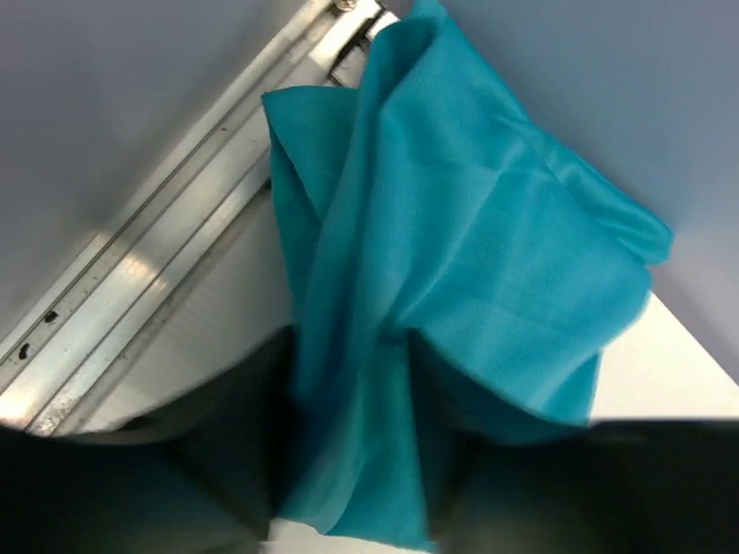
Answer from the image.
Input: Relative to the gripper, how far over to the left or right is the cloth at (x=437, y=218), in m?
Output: That's 0.029 meters to the right.
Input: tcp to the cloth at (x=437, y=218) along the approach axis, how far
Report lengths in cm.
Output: 3.6 centimeters forward.
